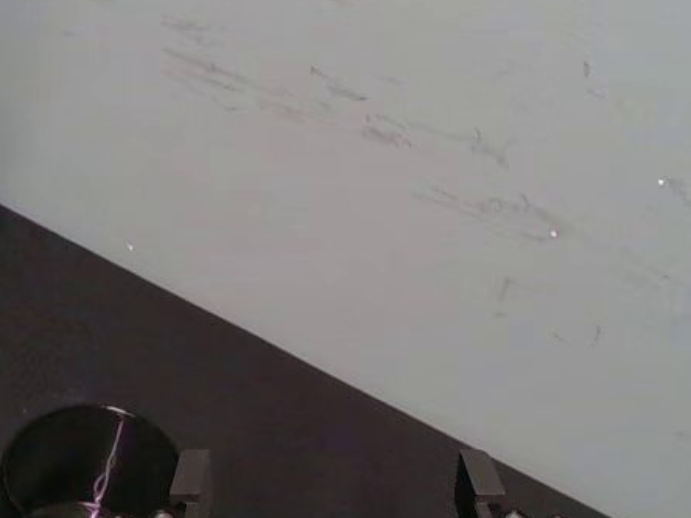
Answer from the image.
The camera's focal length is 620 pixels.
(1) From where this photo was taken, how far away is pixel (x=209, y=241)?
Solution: About 17.5 inches
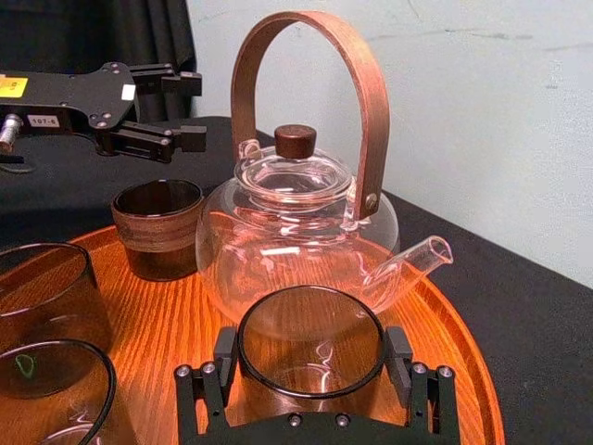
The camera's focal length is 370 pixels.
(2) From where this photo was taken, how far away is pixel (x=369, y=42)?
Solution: About 17.2 inches
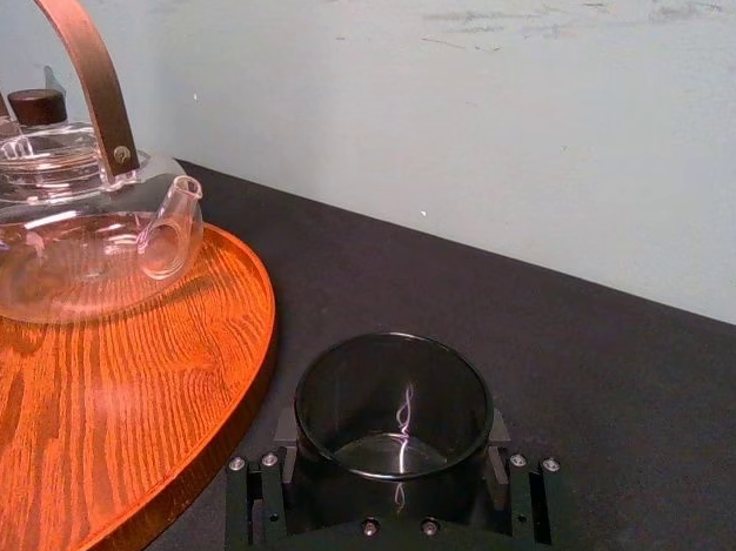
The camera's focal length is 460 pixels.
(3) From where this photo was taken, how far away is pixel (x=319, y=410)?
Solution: About 7.2 inches
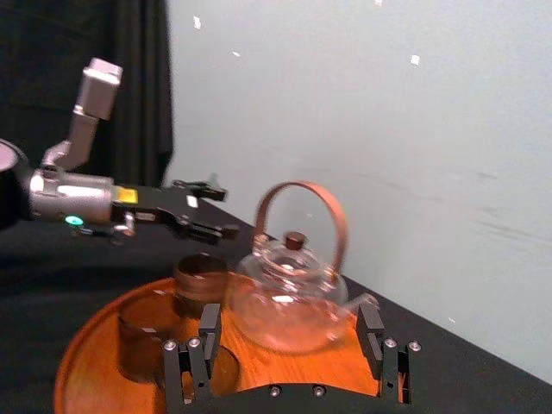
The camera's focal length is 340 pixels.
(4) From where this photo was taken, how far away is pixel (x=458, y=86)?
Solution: About 18.0 inches
